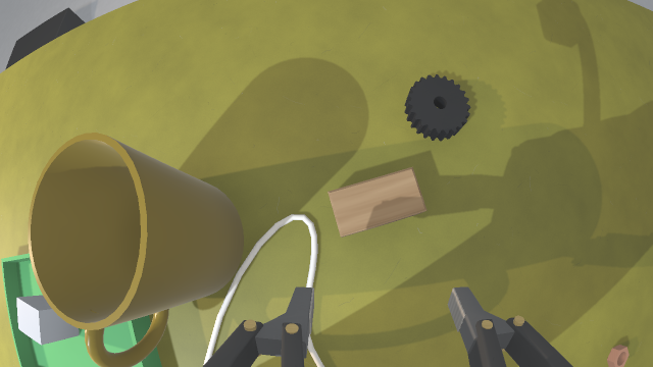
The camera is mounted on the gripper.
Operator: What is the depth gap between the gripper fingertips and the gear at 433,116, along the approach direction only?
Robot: 9.4 cm forward.
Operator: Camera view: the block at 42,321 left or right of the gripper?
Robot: Confirmed: left.
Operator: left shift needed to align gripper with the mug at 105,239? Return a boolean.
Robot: true
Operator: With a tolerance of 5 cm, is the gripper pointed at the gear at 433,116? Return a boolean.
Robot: false
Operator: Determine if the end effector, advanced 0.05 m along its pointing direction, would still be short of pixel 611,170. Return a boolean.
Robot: true
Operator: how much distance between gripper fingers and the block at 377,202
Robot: That's about 6.1 cm.
